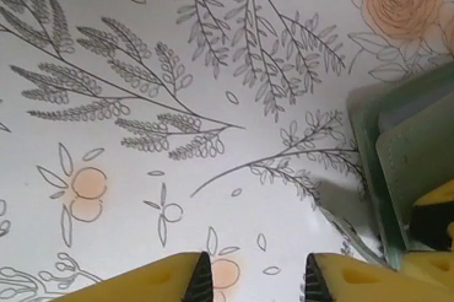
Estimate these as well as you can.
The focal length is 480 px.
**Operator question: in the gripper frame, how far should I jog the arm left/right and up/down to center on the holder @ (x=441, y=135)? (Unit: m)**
0.07 metres to the right, 0.02 metres down

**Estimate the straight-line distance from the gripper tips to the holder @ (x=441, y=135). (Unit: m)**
0.11 metres

